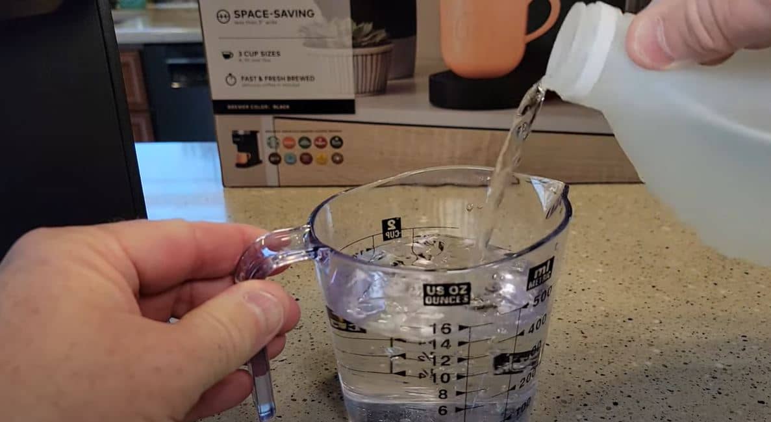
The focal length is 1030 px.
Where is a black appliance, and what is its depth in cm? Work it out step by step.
Pixel: (178, 92)
Endpoints: (167, 44), (190, 140)
Span in the image = √((190 − 167)² + (140 − 44)²) = 99 px
Physical span ≈ 33.9 cm
Depth = focal length × physical span ÷ span in the image = 1030 × 33.9 ÷ 99 = 352.7 cm
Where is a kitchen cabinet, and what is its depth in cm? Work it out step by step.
Pixel: (136, 95)
Endpoints: (128, 49), (144, 140)
Span in the image = √((144 − 128)² + (140 − 49)²) = 92 px
Physical span ≈ 32.1 cm
Depth = focal length × physical span ÷ span in the image = 1030 × 32.1 ÷ 92 = 359.4 cm
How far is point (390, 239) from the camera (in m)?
1.45
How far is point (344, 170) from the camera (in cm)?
196.1
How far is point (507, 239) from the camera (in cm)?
143.9
